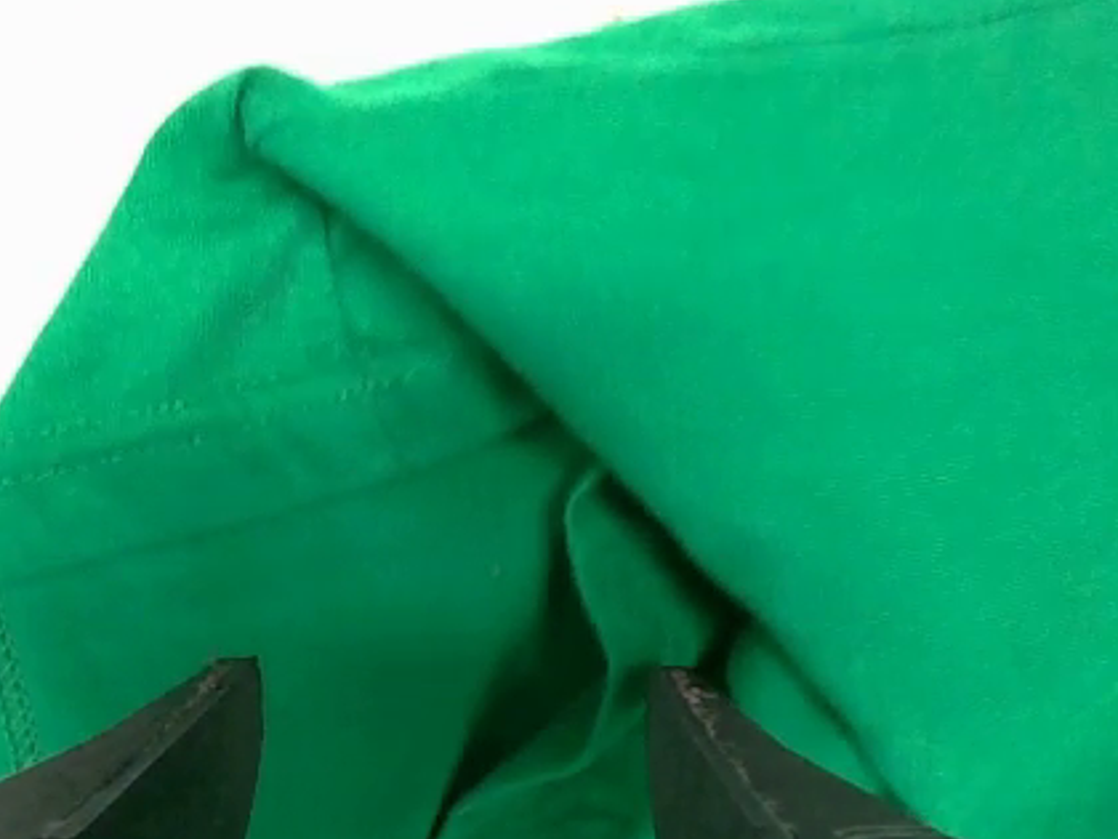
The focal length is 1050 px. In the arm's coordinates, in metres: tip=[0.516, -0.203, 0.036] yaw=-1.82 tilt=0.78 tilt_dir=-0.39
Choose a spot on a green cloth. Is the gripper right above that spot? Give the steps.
Green cloth: pixel (863, 347)
Spot straight below the gripper: (440, 669)
Gap right in the image ≈ 0.061 m
Gap up in the image ≈ 0.049 m
Image right, in the arm's axes = (cos(yaw), sin(yaw)) = (cos(-1.82), sin(-1.82)) = (-0.247, -0.969)
Image up, in the arm's axes = (-sin(yaw), cos(yaw)) = (0.969, -0.247)
Move = gap right × image right + gap up × image up = 0.061 × (-0.247, -0.969) + 0.049 × (0.969, -0.247) = (0.032, -0.071) m
Goal = tip + move = (0.516, -0.203) + (0.032, -0.071) = (0.548, -0.274) m
Length of the move = √(0.032² + (-0.071)²) = 0.078 m
Lined up (within 0.02 m)? 0.078 ≥ 0.02, so no
